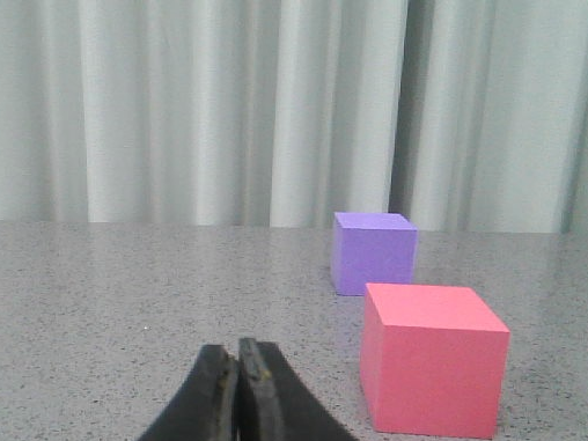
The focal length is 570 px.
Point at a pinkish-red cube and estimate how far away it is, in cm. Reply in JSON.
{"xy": [434, 344], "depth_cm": 27.8}
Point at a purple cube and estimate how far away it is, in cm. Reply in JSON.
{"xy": [372, 243], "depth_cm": 47.0}
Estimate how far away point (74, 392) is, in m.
0.327
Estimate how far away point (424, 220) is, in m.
0.713
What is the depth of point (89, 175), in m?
0.704
